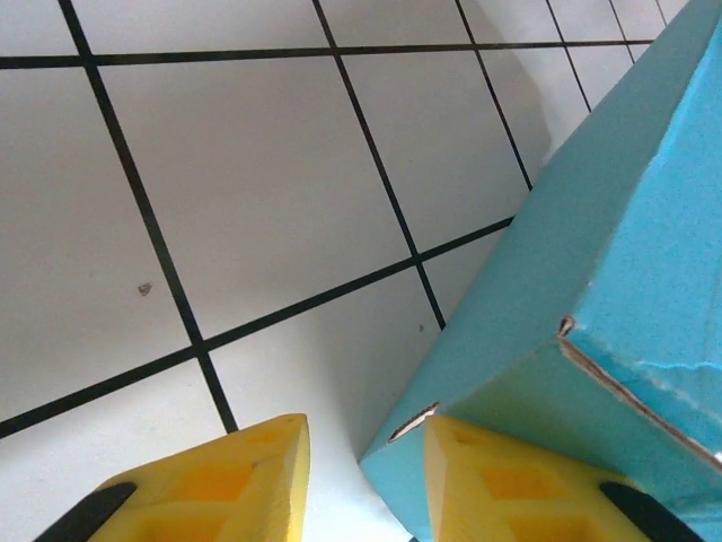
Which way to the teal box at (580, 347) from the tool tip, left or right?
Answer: right
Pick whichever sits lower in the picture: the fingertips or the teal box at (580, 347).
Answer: the fingertips
